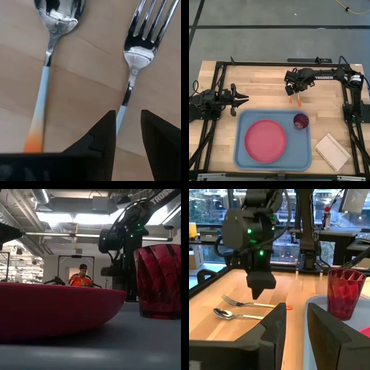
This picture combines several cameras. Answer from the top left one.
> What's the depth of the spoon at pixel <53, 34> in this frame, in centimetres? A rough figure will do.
It's about 13cm away.
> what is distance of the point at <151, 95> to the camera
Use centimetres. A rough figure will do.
I'd estimate 14cm.
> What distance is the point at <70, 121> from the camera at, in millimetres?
It's about 147mm away.
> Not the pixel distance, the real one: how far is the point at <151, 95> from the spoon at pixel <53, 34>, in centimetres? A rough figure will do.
Just about 9cm.
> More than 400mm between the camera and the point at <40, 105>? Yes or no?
No.
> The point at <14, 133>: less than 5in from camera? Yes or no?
No.
